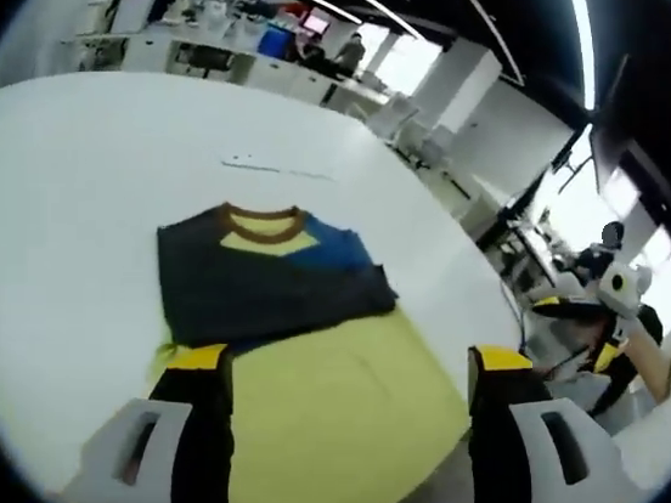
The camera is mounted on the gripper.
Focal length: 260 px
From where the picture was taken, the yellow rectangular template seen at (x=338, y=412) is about 23.8 cm away.
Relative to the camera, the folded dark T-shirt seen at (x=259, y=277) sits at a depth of 31.1 cm.
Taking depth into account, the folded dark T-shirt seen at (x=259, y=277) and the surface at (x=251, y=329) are 7.6 cm apart.
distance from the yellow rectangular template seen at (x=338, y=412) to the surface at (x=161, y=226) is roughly 31.0 cm
